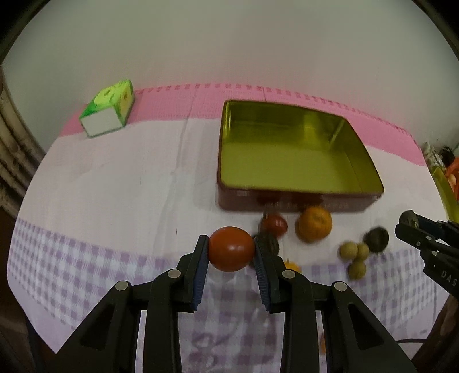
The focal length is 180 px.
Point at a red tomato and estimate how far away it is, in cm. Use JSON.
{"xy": [231, 248], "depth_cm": 10.5}
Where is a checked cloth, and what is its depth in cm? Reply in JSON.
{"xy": [85, 258], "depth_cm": 16.3}
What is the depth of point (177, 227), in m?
0.198
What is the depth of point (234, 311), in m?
0.151
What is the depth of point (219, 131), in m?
0.287
